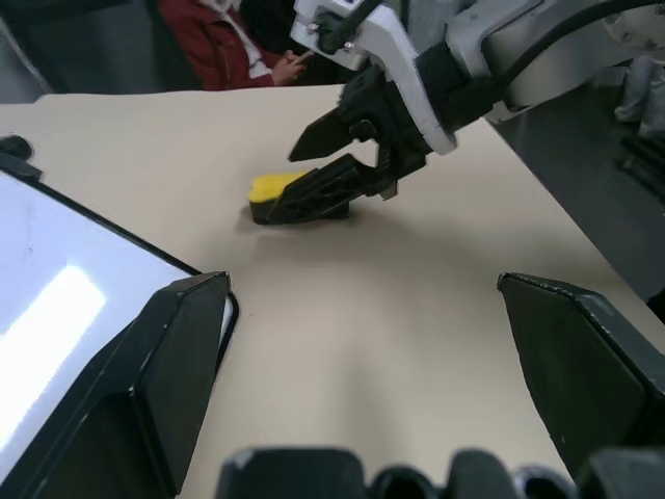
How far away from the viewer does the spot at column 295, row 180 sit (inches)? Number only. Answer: 10.5
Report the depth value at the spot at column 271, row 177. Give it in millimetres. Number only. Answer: 281
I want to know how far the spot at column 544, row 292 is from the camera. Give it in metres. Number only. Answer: 0.083
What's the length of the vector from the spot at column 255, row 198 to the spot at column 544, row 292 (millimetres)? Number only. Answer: 214
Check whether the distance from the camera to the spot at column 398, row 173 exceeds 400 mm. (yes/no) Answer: no
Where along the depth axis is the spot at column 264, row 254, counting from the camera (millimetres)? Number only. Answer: 258
